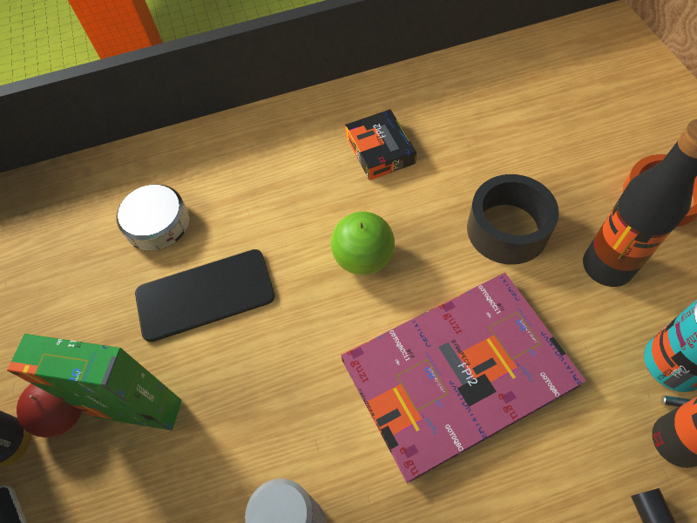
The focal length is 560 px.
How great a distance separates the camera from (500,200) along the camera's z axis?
0.709 metres

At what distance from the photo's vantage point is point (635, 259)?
59.6cm

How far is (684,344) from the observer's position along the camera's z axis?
0.528 metres

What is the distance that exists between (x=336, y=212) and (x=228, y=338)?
8.37 inches

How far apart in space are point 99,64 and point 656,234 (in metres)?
0.680

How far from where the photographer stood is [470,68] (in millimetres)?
840

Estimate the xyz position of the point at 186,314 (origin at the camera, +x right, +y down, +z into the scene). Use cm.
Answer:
(-19.2, 6.2, 65.7)

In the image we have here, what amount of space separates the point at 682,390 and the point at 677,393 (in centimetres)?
1.1

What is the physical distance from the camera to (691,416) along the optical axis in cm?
49.4

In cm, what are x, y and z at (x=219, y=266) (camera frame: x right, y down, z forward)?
(-15.9, 0.6, 68.6)

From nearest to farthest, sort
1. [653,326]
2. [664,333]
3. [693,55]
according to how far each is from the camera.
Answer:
[664,333]
[653,326]
[693,55]

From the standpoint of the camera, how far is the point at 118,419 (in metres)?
0.596

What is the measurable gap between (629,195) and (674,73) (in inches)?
15.48

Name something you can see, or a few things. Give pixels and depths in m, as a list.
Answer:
- phone (203, 295): 0.668 m
- box (96, 380): 0.458 m
- book (459, 375): 0.594 m

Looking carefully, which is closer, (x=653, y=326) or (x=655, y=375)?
(x=655, y=375)

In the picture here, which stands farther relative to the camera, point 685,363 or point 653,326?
point 653,326

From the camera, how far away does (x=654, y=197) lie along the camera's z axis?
522mm

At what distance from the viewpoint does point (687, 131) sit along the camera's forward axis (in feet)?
1.534
